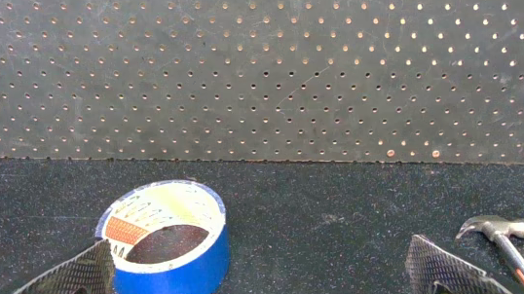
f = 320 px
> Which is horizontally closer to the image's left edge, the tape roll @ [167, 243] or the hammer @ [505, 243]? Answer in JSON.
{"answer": "the tape roll"}
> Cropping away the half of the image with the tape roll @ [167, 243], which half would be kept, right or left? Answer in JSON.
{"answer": "right"}
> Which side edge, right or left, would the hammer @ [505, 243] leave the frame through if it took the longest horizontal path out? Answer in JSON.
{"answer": "left"}
